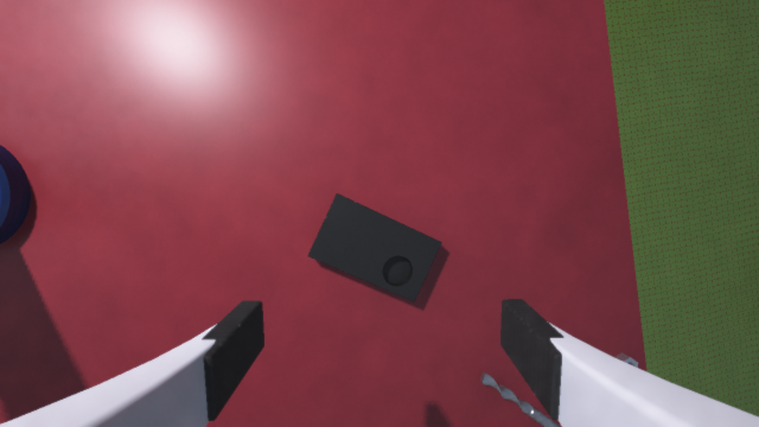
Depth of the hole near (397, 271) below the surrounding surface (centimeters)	1.0
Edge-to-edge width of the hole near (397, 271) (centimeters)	2.6
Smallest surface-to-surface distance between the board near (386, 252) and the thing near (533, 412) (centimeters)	10.3
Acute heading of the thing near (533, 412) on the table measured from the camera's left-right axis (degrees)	37
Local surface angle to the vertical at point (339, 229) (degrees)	90
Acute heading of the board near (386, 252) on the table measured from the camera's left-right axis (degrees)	25
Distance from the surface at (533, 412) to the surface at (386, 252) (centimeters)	21.1
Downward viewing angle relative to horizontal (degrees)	81
